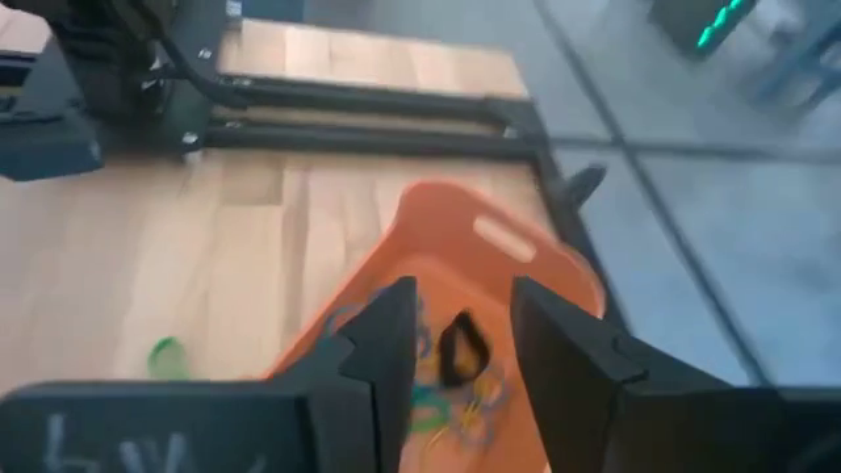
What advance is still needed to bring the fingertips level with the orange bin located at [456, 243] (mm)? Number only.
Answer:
199
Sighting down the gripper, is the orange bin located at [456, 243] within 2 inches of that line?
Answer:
no
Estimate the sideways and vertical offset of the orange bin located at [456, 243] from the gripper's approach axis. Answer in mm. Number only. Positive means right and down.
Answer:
[17, 62]
